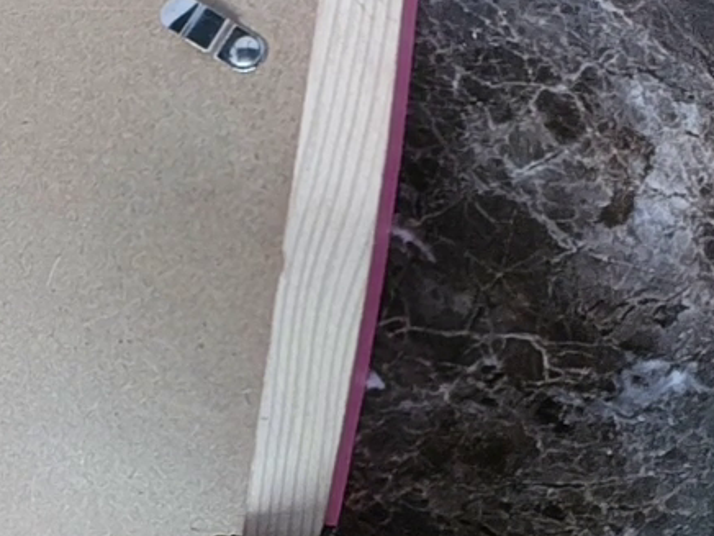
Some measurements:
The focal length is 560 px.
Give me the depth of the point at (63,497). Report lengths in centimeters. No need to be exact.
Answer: About 12 cm
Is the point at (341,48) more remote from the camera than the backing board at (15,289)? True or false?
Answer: False
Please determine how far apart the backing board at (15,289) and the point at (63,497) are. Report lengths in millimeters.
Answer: About 54 mm
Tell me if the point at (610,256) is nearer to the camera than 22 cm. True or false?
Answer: True
